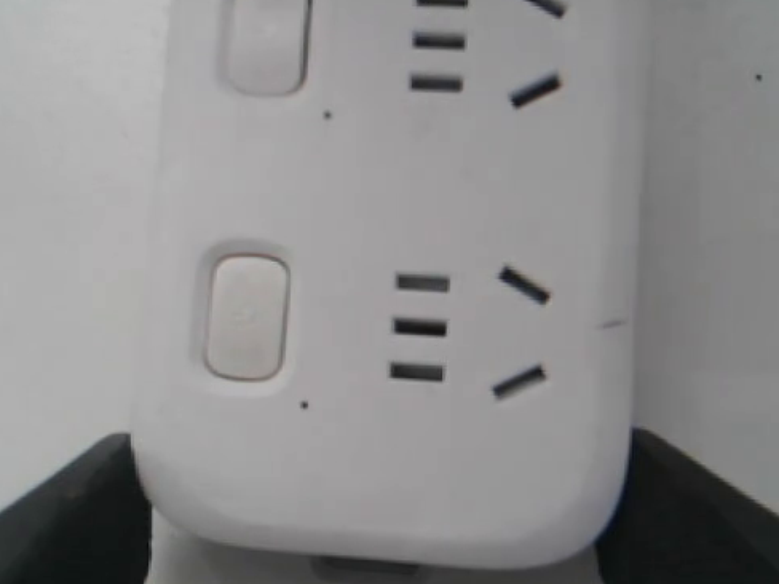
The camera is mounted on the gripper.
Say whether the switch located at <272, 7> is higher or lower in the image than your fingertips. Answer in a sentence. In the image, the switch located at <272, 7> appears higher than the fingertips.
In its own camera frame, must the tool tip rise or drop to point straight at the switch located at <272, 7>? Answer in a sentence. In the wrist camera frame, the gripper points at the switch located at <272, 7> by going up.
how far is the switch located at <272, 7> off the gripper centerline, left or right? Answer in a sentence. Taken left-right from the claw, the switch located at <272, 7> is located 1.6 cm to the left.
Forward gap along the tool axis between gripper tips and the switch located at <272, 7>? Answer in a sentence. Along the gripper's pointing direction, the switch located at <272, 7> lies ahead of the fingertips by 2.6 cm.
